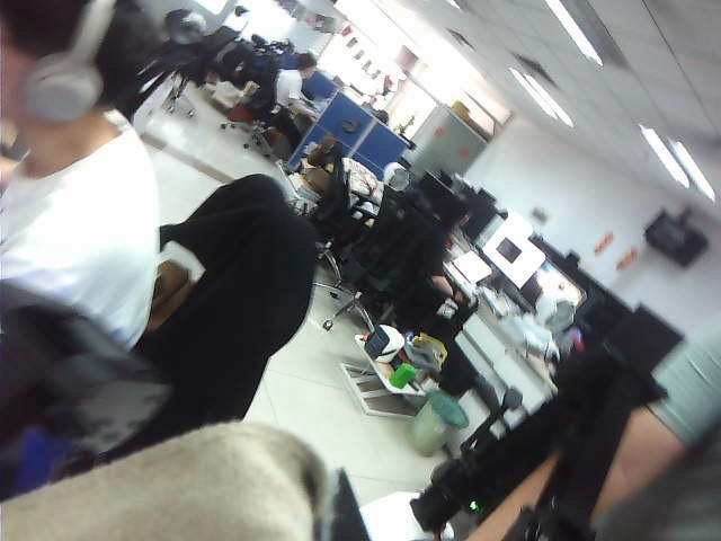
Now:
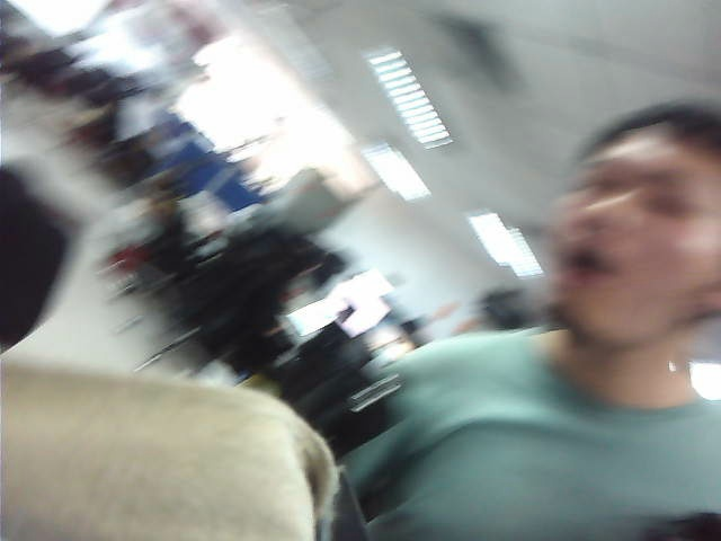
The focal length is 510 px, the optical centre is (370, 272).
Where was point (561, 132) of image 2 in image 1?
out of view
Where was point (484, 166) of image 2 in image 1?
[651, 78]
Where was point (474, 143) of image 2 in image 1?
[638, 54]
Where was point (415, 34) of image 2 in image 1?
out of view
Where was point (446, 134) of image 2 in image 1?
[601, 49]
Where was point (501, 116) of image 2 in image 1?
[673, 19]
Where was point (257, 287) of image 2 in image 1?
[417, 244]
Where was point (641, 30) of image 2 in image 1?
out of view
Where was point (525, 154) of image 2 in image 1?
[705, 58]
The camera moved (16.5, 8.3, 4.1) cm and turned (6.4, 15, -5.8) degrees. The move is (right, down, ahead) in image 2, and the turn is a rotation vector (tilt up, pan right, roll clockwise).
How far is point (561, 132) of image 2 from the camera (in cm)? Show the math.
In image 1: out of view, so can't triangulate
Estimated depth ~ 327.0 cm
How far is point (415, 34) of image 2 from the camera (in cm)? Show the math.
In image 1: out of view, so can't triangulate
Estimated depth ~ 373.6 cm
